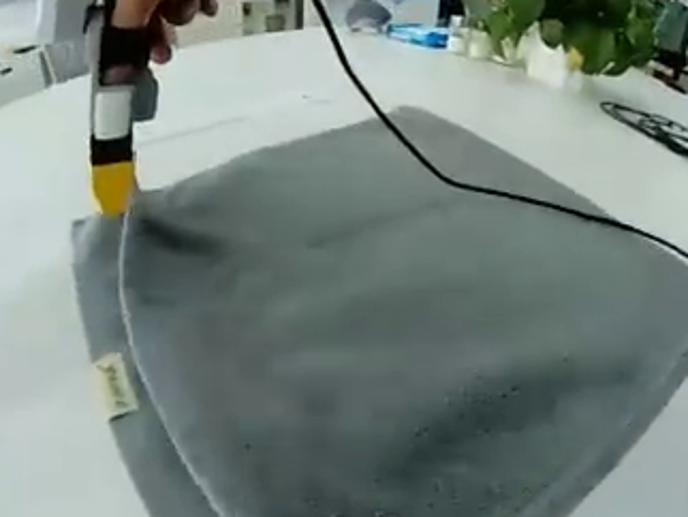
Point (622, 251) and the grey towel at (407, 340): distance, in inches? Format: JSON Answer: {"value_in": 8.0}
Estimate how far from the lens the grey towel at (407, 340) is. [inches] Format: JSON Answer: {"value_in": 8.5}
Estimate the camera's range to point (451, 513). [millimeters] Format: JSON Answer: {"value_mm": 144}
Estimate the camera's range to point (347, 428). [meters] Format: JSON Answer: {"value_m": 0.174}
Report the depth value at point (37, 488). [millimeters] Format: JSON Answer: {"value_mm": 144}
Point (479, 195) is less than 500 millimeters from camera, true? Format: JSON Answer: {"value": true}
